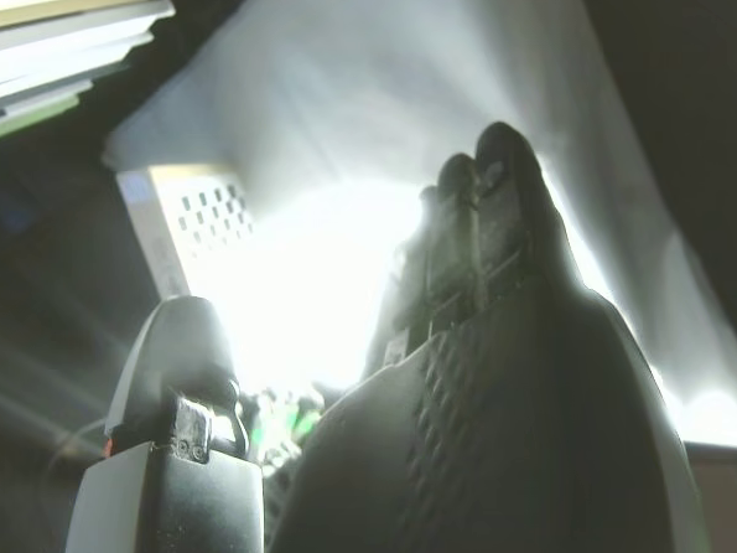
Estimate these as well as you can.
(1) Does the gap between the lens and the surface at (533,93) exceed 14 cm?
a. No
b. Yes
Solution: b
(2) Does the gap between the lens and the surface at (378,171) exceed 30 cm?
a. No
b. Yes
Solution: b
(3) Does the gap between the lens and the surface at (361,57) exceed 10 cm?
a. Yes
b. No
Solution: a
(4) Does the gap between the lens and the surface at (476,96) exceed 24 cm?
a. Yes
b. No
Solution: a
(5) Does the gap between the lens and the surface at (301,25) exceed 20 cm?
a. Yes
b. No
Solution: a
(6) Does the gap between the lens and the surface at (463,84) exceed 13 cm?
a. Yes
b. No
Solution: a
